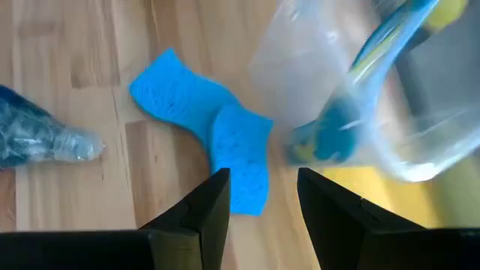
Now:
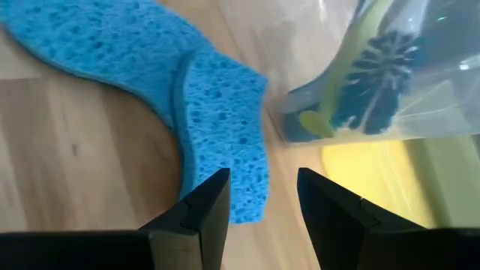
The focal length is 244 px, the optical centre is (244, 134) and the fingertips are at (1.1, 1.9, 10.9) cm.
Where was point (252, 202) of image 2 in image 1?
[255, 201]
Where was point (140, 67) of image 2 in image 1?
[193, 116]
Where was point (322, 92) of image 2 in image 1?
[311, 132]
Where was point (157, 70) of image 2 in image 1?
[203, 117]
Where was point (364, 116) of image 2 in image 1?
[336, 150]
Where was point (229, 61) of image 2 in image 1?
[245, 114]
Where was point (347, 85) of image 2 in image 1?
[324, 129]
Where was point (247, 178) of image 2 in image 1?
[252, 185]
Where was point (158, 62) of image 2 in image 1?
[204, 112]
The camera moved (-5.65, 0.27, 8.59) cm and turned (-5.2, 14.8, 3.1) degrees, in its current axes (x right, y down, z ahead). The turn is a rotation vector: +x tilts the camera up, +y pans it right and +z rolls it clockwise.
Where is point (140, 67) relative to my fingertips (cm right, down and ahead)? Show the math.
In image 1: (193, 116)
Lens distortion: small
Without the rotation = (193, 116) rotated by (5.2, -14.8, -3.1) degrees = (119, 96)
Parallax in y = 96 - 67 = 29 px
Pixels from centre = 96 - 134 = -38 px
Depth = (focal length · move down - pixels from centre · move ahead) / parallax = (244 · 0.27 - (-38) · 8.59) / 29 = (65.88 - (-326.42)) / 29 = 392.3 / 29 = 13.5 cm
Right of the camera = (x - centre x) · depth / focal length = (140 - 244) · 13.5 / 244 = -5.8 cm
Down from the camera = (y - centre y) · depth / focal length = (67 - 134) · 13.5 / 244 = -3.7 cm
Offset = (right, down, depth) - fingertips = (-5.8, -3.7, 13.5) - (1.1, 1.9, 10.9) = (-6.9, -5.6, 2.6) cm
Between the fingers? no
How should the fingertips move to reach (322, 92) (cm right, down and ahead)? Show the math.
In image 1: (311, 132)
Lens distortion: small
Without the rotation = (311, 132) rotated by (5.2, -14.8, -3.1) degrees = (246, 108)
Parallax in x = 246 - 322 = -76 px
Pixels from centre = 246 - 244 = 2 px
Depth = (focal length · move right - pixels from centre · move ahead) / parallax = (244 · (-5.65) - 2 · 8.59) / (-76) = (-1378.6 - 17.18) / (-76) = -1395.78 / (-76) = 18.4 cm
Right of the camera = (x - centre x) · depth / focal length = (322 - 244) · 18.4 / 244 = 5.9 cm
Down from the camera = (y - centre y) · depth / focal length = (92 - 134) · 18.4 / 244 = -3.2 cm
Offset = (right, down, depth) - fingertips = (5.9, -3.2, 18.4) - (1.1, 1.9, 10.9) = (4.8, -5.1, 7.5) cm
Between the fingers? no
